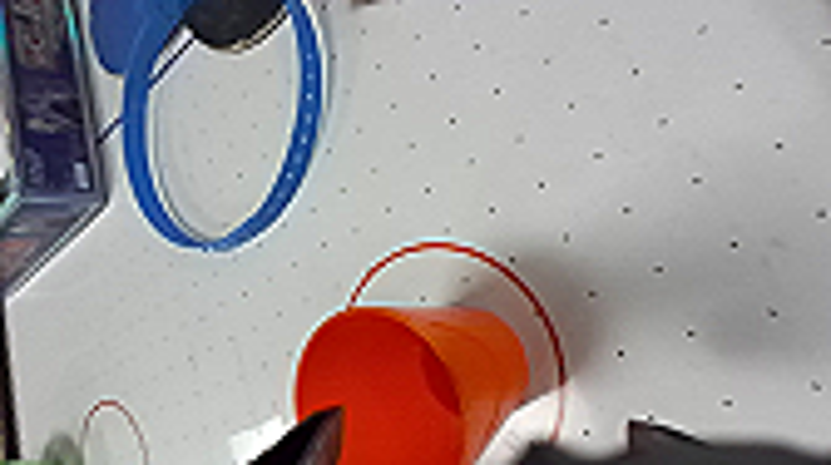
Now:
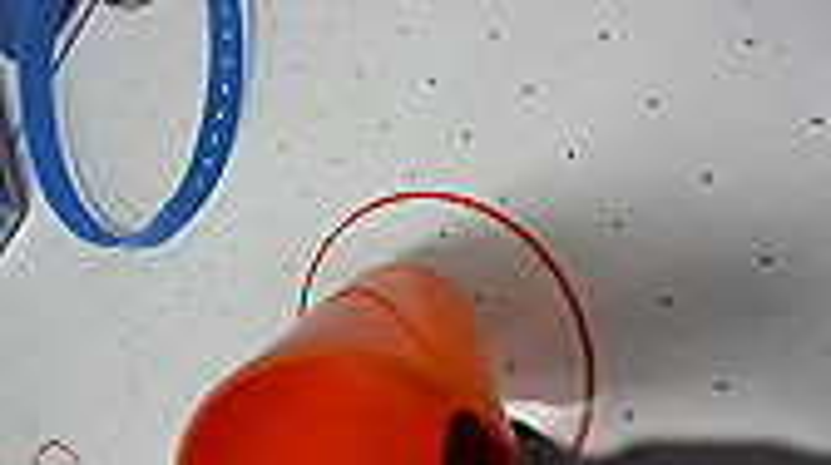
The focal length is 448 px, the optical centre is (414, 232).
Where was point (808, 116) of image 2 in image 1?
[727, 240]
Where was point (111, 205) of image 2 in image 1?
[189, 211]
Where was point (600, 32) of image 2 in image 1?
[597, 151]
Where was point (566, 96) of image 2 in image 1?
[567, 194]
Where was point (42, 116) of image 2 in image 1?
[136, 128]
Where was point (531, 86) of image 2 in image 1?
[544, 182]
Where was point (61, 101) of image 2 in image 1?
[152, 116]
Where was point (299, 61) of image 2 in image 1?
[364, 127]
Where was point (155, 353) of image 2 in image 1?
[214, 338]
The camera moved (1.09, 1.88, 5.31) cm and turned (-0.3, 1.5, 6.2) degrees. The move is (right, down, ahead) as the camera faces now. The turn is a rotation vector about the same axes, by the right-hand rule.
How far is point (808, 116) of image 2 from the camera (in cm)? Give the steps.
In image 1: (727, 240)
Lens distortion: small
Corrected for the turn = (727, 240) rotated by (0.3, -1.5, -6.2) degrees = (709, 205)
Disparity in x = 709 − 808 = -99 px
Pixels from centre = 709 − 414 = 295 px
Depth = (focal length × move right − pixels from centre × move ahead) / disparity = (448 × 1.09 − 295 × 5.31) / (-99) = (488.32 − 1566.45) / (-99) = -1078.13 / (-99) = 10.9 cm
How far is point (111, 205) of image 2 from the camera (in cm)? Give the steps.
In image 1: (189, 211)
Lens distortion: small
Corrected for the turn = (189, 211) rotated by (0.3, -1.5, -6.2) degrees = (173, 234)
Disparity in x = 173 − 111 = 62 px
Pixels from centre = 173 − 414 = -241 px
Depth = (focal length × move right − pixels from centre × move ahead) / disparity = (448 × 1.09 − (-241) × 5.31) / 62 = (488.32 − (-1279.71)) / 62 = 1768.03 / 62 = 28.5 cm
